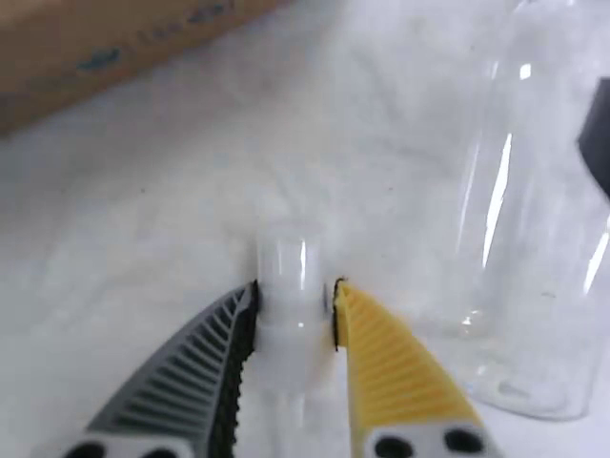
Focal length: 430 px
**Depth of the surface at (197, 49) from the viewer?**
4.6 inches

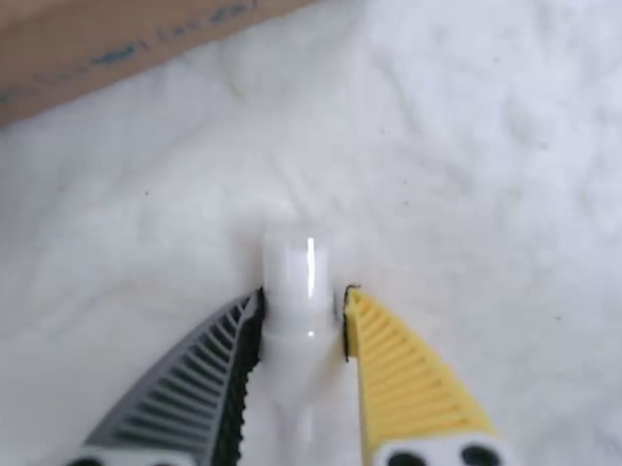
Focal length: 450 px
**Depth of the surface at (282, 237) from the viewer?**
4.6 inches

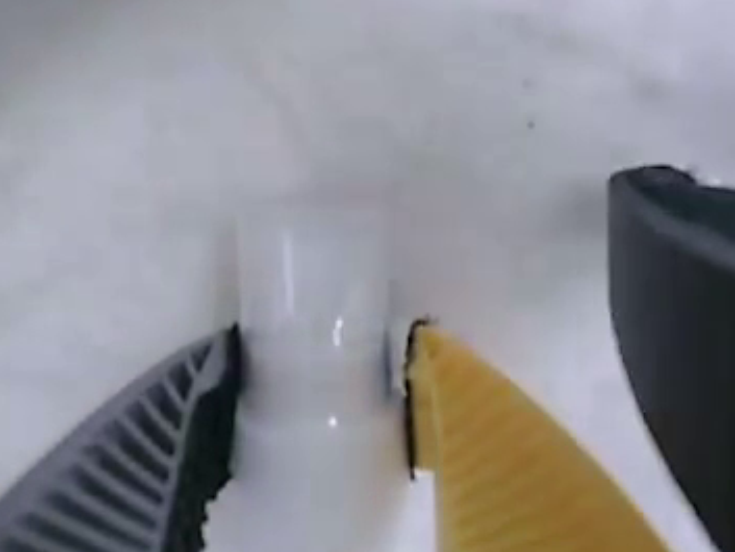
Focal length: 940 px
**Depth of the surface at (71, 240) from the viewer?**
4.8 inches

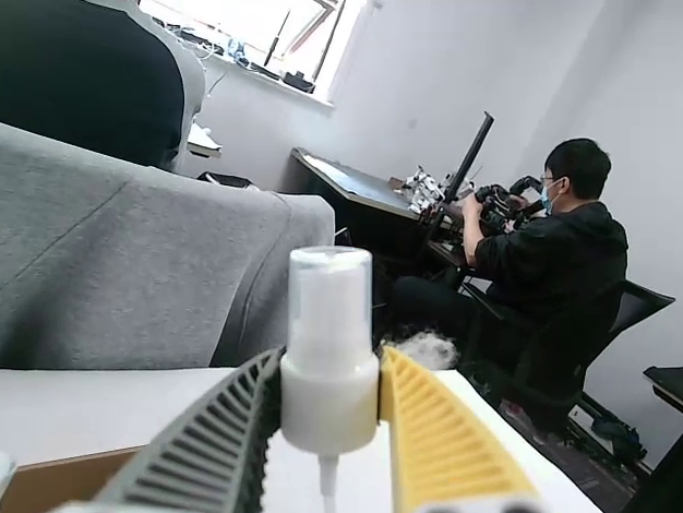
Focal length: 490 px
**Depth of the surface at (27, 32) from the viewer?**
27.7 inches

